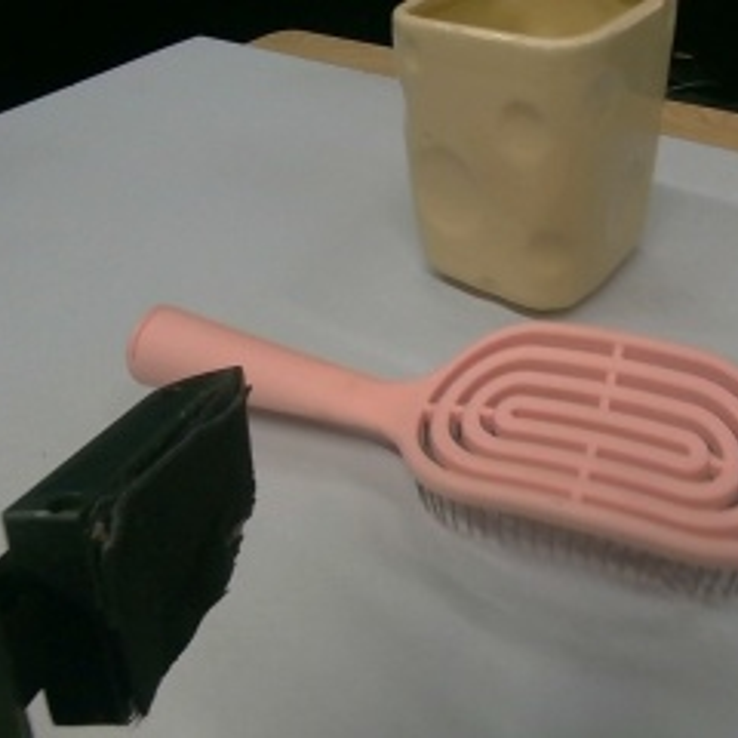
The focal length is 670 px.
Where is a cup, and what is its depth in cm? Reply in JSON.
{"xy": [527, 146], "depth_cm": 22.3}
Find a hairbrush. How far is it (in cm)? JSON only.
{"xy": [551, 432], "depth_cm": 19.2}
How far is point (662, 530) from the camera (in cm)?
16.5
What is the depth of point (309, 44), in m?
0.581
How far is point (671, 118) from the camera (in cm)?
44.6
